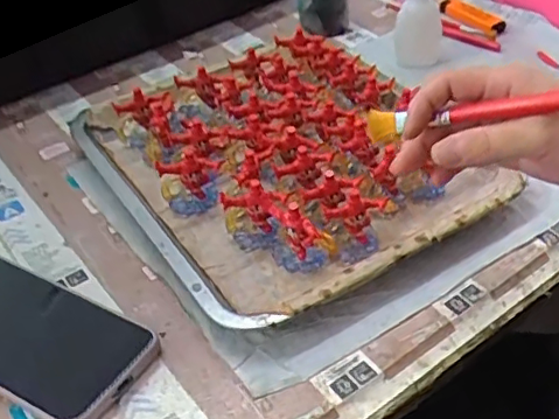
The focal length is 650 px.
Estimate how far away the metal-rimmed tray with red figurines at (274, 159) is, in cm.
49.0
